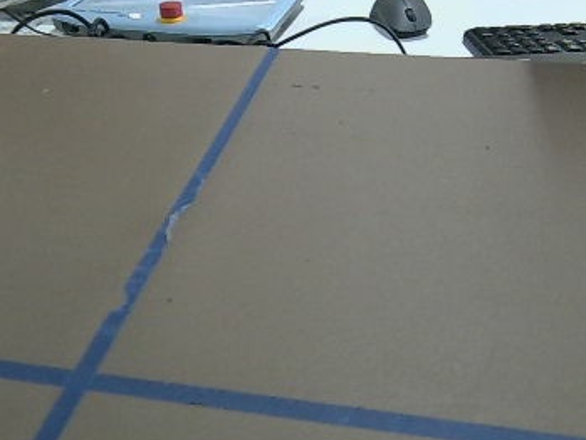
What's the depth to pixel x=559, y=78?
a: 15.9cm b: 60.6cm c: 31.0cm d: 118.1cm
b
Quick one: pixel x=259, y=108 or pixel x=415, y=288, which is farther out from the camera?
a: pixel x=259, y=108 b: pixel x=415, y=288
a
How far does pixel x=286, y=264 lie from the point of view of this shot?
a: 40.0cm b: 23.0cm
a
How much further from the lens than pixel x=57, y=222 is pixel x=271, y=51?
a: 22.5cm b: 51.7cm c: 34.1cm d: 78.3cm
a
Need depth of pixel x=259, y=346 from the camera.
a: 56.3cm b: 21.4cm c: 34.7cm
c
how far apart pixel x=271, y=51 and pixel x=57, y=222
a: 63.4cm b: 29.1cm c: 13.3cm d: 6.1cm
b
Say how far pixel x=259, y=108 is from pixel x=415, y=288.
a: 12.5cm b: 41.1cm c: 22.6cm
c
